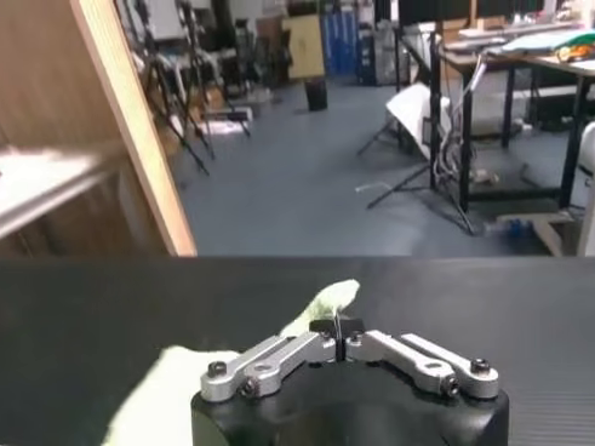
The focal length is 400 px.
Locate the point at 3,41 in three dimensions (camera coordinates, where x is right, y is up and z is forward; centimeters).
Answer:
(-85.4, 52.5, 120.2)

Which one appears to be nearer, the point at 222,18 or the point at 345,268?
the point at 345,268

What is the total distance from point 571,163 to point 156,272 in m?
2.026

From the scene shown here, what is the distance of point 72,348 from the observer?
0.335 metres

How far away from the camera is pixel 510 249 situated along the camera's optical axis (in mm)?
1697

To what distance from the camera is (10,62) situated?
122.6cm

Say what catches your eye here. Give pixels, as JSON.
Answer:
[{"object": "shirt", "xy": [320, 302]}]

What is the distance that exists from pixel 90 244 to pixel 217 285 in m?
1.285

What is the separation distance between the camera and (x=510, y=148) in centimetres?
277.9

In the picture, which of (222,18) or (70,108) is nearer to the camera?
(70,108)

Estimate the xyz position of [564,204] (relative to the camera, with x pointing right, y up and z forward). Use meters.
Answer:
(1.313, 0.092, 1.890)

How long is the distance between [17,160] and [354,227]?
151.0 centimetres

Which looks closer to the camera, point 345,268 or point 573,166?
point 345,268

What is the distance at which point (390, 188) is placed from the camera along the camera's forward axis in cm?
248.9

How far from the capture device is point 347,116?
4.340 m

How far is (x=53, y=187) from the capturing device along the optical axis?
0.849 meters

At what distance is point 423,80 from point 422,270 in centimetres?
351.9

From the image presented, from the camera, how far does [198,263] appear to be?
422 millimetres
